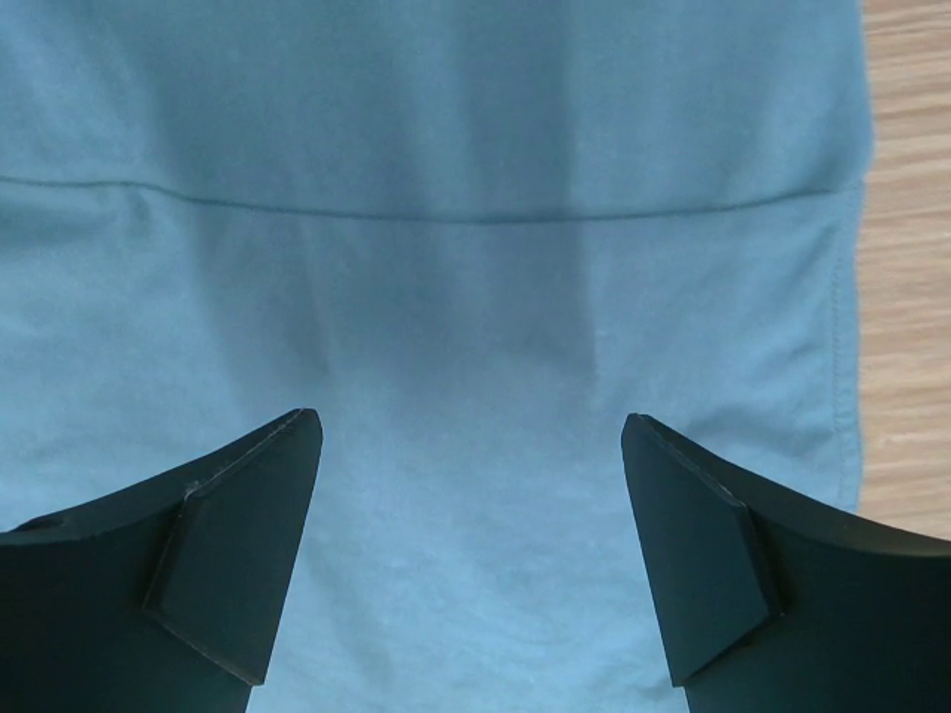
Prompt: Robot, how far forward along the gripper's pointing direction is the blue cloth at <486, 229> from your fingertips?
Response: 1.6in

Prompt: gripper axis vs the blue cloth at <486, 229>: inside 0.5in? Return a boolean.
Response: false

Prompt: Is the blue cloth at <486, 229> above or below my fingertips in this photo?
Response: above

